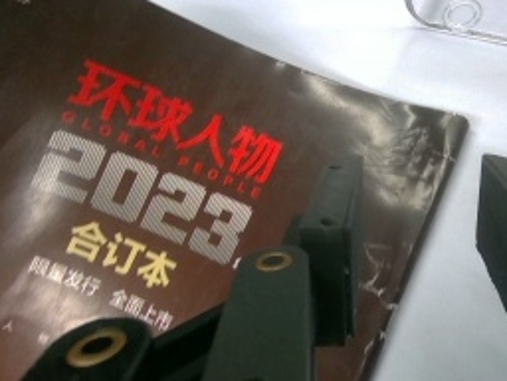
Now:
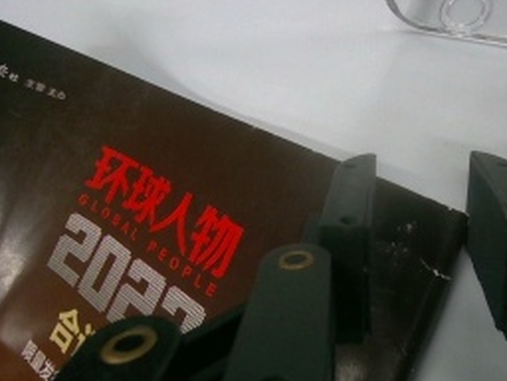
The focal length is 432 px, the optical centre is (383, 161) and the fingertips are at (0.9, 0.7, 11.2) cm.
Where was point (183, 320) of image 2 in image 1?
[228, 221]
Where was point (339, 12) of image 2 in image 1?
[366, 12]
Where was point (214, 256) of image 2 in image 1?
[256, 166]
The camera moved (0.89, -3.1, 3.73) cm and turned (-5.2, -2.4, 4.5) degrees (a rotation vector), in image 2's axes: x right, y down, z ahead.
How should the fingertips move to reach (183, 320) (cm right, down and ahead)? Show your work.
Match in image 1: (228, 221)
Lens distortion: small
Without the rotation = (228, 221) rotated by (5.2, 2.4, -4.5) degrees = (253, 192)
Disparity in y = 192 - 320 = -128 px
Pixels from centre = 192 - 161 = 31 px
Depth = (focal length * move down - pixels from centre * move ahead) / disparity = (432 * (-3.1) - 31 * 3.73) / (-128) = (-1339.2 - 115.63) / (-128) = -1454.83 / (-128) = 11.4 cm
Right of the camera = (x - centre x) * depth / focal length = (183 - 383) * 11.4 / 432 = -5.3 cm
Down from the camera = (y - centre y) * depth / focal length = (320 - 161) * 11.4 / 432 = 4.2 cm
Offset = (right, down, depth) - fingertips = (-5.3, 4.2, 11.4) - (0.9, 0.7, 11.2) = (-6.2, 3.5, 0.2) cm
Between the fingers? no
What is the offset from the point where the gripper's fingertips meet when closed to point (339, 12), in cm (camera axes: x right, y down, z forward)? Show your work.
Match in image 1: (366, 12)
Lens distortion: small
Without the rotation = (366, 12) rotated by (5.2, 2.4, -4.5) degrees = (370, -32)
Disparity in y = -32 - 12 = -44 px
Pixels from centre = -32 - 161 = -193 px
Depth = (focal length * move down - pixels from centre * move ahead) / disparity = (432 * (-3.1) - (-193) * 3.73) / (-44) = (-1339.2 - (-719.89)) / (-44) = -619.31 / (-44) = 14.1 cm
Right of the camera = (x - centre x) * depth / focal length = (339 - 383) * 14.1 / 432 = -1.4 cm
Down from the camera = (y - centre y) * depth / focal length = (12 - 161) * 14.1 / 432 = -4.9 cm
Offset = (right, down, depth) - fingertips = (-1.4, -4.9, 14.1) - (0.9, 0.7, 11.2) = (-2.3, -5.6, 2.9) cm
Between the fingers? no
